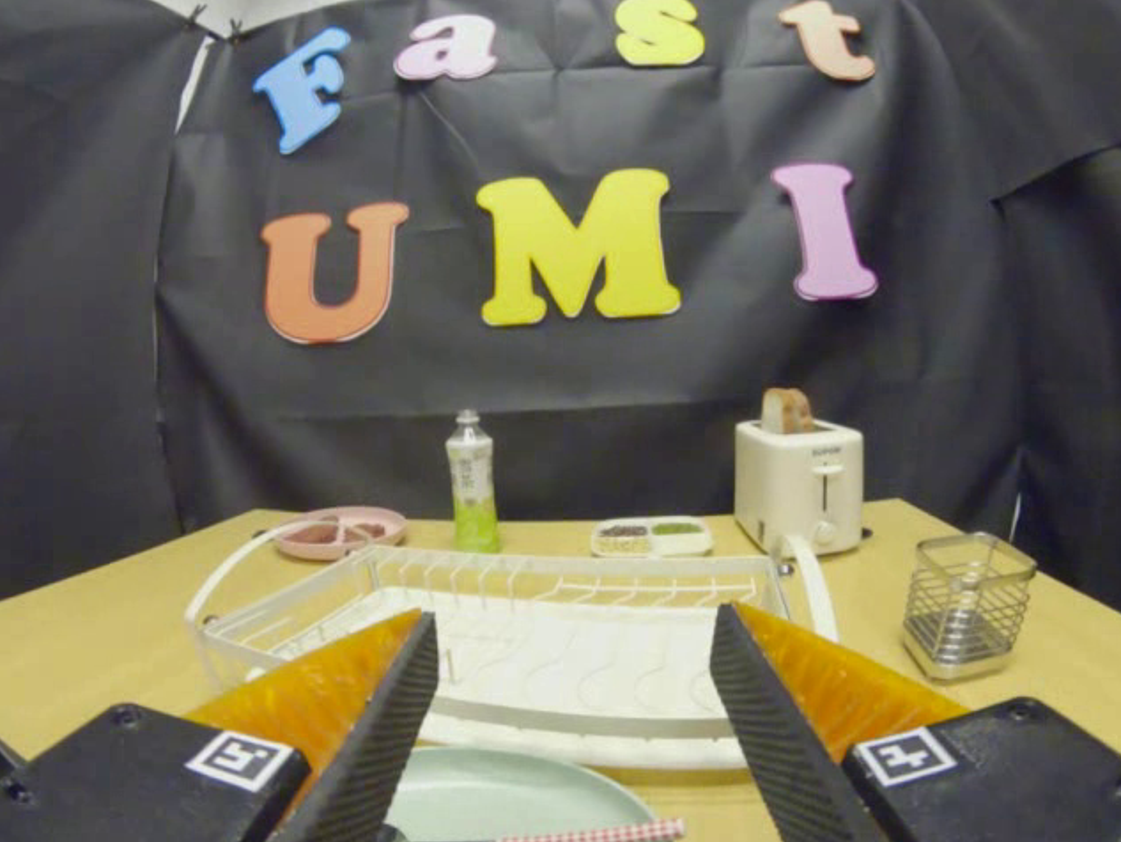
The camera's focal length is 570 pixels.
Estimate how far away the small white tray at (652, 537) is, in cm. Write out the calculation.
Actual size ≈ 16.0 cm
Opposite edges: (592, 537), (711, 537)
Apparent size = 711 - 592 = 119 px
Depth = focal length · actual size / apparent size = 570 · 16.0 / 119 = 76.6 cm
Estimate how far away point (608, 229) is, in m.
1.011
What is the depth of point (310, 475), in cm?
100.8
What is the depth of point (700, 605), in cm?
50.5
